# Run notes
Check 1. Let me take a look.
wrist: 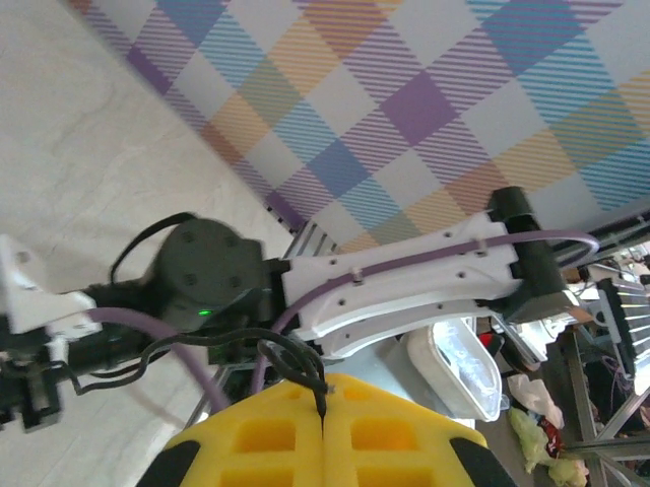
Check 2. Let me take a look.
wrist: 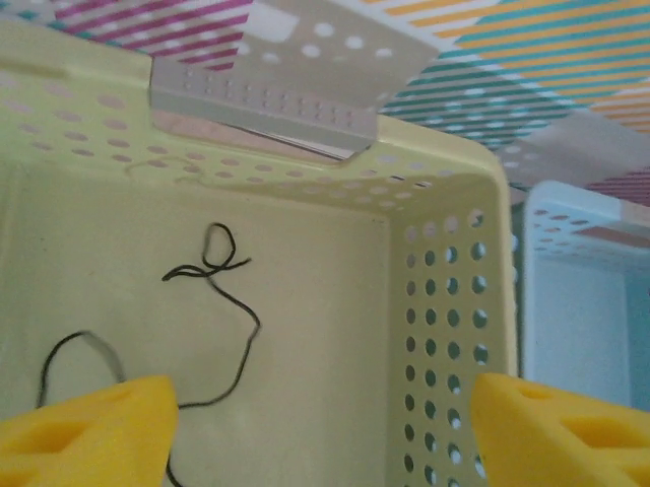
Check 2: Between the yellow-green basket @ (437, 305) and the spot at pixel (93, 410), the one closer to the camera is the spot at pixel (93, 410).
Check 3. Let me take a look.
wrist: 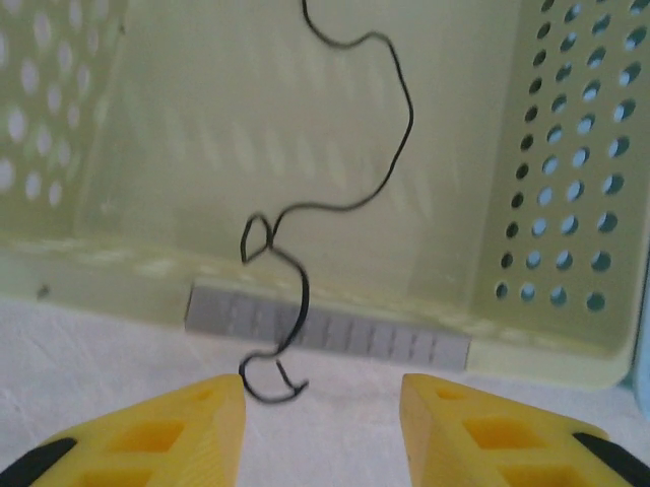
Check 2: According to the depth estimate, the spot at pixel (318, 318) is 0.21 m from the camera.
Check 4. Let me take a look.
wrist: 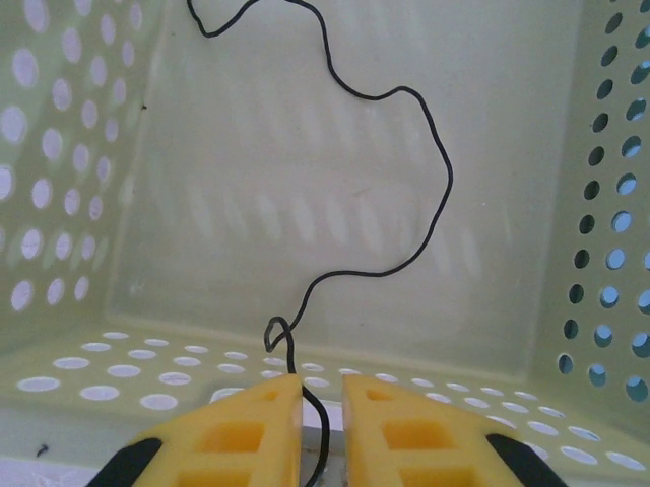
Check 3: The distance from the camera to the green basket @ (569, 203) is 0.16 m.
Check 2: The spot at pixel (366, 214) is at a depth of 0.22 m.
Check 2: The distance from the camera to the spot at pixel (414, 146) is 0.15 m.
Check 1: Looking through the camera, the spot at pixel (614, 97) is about 0.52 m away.
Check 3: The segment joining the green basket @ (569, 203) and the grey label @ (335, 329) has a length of 0.12 m.
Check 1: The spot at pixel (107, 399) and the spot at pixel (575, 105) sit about 0.69 m from each other.
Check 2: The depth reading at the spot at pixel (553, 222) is 0.20 m.
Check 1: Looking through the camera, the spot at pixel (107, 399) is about 0.42 m away.
